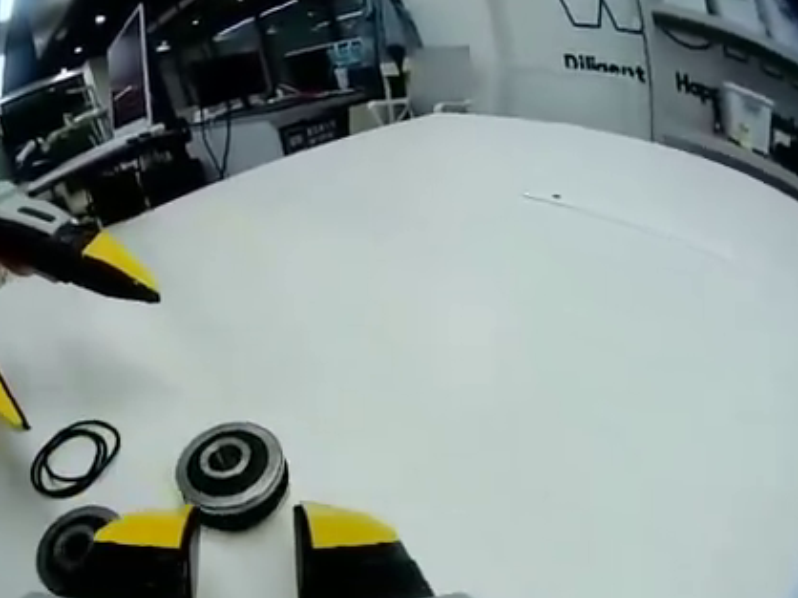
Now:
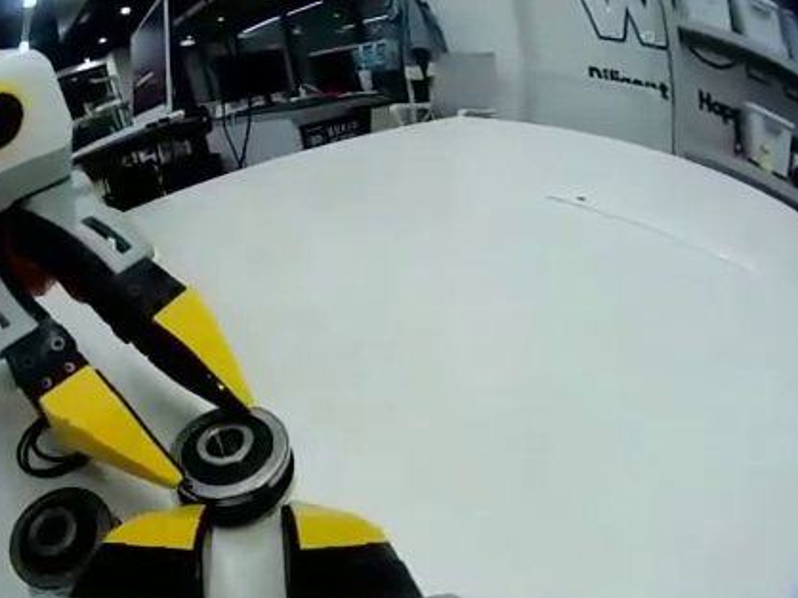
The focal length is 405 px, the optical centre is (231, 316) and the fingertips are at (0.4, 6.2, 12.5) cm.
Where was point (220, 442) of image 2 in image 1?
[220, 457]
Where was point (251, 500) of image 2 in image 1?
[250, 508]
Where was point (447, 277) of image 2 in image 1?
[427, 285]
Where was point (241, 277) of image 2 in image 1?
[227, 292]
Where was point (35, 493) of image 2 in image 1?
[54, 513]
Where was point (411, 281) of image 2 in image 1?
[391, 290]
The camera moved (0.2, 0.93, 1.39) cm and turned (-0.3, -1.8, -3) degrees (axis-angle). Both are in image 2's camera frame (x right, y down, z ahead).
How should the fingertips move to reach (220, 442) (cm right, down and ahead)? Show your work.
In image 1: (220, 457)
Lens distortion: too large to triangulate
Depth by eye ~ 13.0 cm
Right of the camera ~ -0.4 cm
Down from the camera ~ 4.2 cm
Offset = (right, down, depth) - fingertips = (-0.4, 4.2, 13.0) - (0.4, 6.2, 12.5) = (-0.8, -2.0, 0.5) cm
Between the fingers? no
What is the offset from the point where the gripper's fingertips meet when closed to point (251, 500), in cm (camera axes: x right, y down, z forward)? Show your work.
In image 1: (250, 508)
Lens distortion: too large to triangulate
Depth by eye ~ 11.6 cm
Right of the camera ~ 0.6 cm
Down from the camera ~ 5.7 cm
Offset = (right, down, depth) - fingertips = (0.6, 5.7, 11.6) - (0.4, 6.2, 12.5) = (0.2, -0.5, -0.9) cm
Between the fingers? yes
